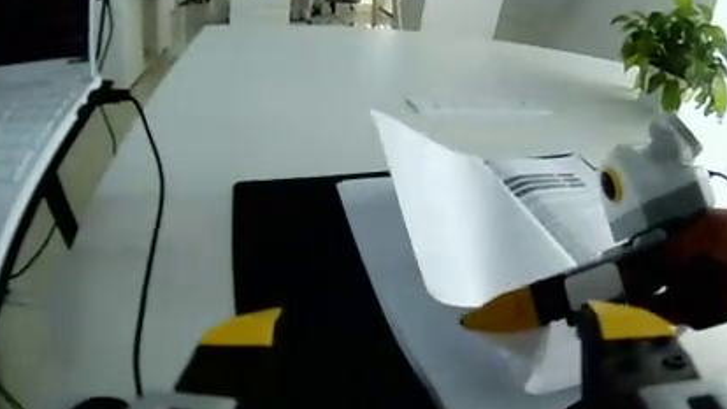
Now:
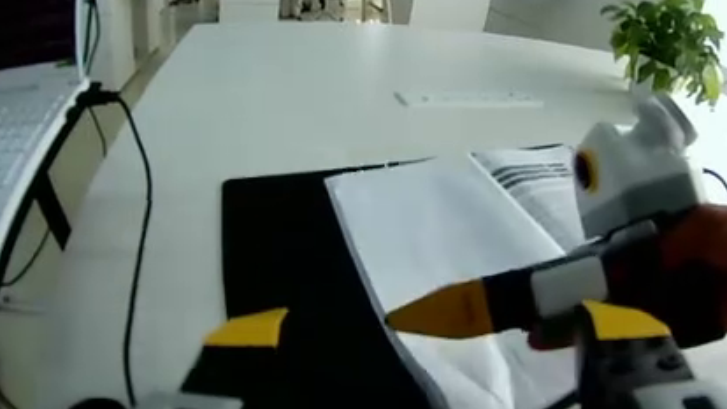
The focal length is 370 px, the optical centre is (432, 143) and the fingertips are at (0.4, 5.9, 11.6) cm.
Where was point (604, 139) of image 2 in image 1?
[625, 159]
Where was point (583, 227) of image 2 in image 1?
[613, 233]
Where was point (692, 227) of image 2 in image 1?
[701, 228]
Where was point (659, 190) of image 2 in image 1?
[673, 198]
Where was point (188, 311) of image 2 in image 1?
[198, 311]
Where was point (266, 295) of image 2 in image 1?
[271, 296]
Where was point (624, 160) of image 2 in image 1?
[643, 175]
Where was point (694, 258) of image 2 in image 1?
[701, 257]
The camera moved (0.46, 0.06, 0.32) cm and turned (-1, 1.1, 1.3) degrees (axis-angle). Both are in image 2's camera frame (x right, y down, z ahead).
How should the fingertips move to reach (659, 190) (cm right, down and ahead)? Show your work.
In image 1: (673, 198)
Lens distortion: too large to triangulate
Depth ≈ 16.4 cm
Right of the camera ≈ 11.7 cm
Down from the camera ≈ 2.4 cm
Offset = (right, down, depth) − fingertips = (11.7, 2.4, 16.4) − (0.4, 5.9, 11.6) = (11.3, -3.5, 4.8) cm
Between the fingers? no
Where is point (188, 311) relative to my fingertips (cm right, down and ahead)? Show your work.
In image 1: (198, 311)
Lens distortion: too large to triangulate
Depth ≈ 20.8 cm
Right of the camera ≈ -18.0 cm
Down from the camera ≈ 12.4 cm
Offset = (right, down, depth) − fingertips = (-18.0, 12.4, 20.8) − (0.4, 5.9, 11.6) = (-18.4, 6.5, 9.2) cm
Between the fingers? no
